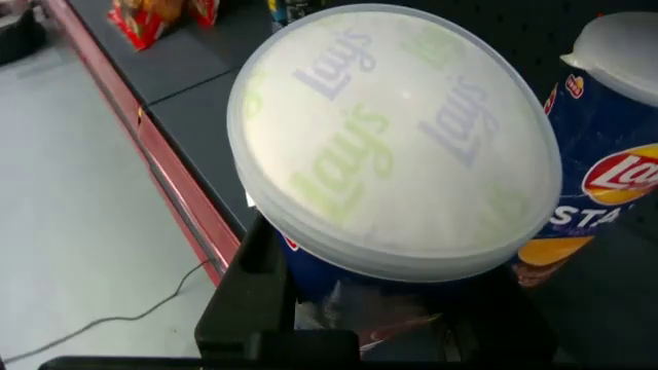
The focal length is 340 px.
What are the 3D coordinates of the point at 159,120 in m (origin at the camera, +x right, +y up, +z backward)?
(-0.218, 0.087, -0.444)

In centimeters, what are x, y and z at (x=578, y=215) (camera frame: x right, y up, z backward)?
(14.1, -1.6, -18.7)

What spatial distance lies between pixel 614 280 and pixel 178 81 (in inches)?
22.27

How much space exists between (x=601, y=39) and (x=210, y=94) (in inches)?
17.57

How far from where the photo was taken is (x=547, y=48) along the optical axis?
0.308m

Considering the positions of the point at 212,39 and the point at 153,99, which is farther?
the point at 212,39

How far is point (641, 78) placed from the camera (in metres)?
0.129

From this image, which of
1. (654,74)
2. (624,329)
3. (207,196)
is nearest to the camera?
(654,74)

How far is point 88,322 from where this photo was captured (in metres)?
1.003

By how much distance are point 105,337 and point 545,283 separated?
3.738 ft

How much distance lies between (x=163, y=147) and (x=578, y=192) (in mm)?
417

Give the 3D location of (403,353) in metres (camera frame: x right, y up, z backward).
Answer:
(0.057, -0.122, -0.247)

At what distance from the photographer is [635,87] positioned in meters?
0.130

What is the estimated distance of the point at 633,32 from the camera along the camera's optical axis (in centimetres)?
14.4

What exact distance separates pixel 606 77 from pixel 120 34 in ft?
2.317

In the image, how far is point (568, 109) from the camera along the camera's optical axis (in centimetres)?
16.5

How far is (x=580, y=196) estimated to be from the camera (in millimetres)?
177

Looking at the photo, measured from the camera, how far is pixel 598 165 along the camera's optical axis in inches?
6.38

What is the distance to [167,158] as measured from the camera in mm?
416

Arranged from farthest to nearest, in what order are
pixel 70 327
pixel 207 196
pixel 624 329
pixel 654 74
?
pixel 70 327, pixel 207 196, pixel 624 329, pixel 654 74

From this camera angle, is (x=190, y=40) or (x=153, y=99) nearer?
(x=153, y=99)

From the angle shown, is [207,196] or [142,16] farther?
[142,16]
